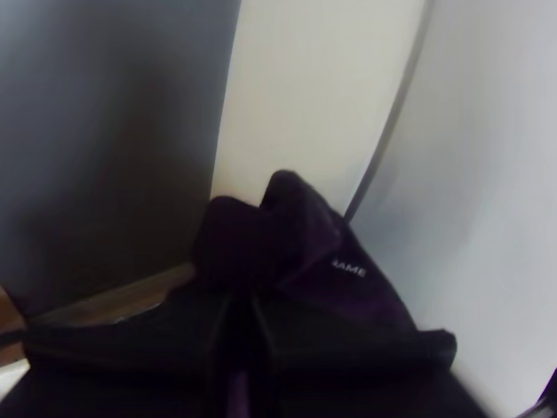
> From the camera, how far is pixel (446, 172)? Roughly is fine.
51 cm
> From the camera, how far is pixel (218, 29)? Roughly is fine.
83 cm
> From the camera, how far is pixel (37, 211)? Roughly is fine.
74 cm
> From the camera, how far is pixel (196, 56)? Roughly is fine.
84 cm
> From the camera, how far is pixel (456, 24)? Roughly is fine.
40 cm
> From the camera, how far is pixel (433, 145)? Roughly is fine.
52 cm
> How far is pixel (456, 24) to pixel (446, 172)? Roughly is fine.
27 cm
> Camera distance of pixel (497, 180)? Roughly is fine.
43 cm
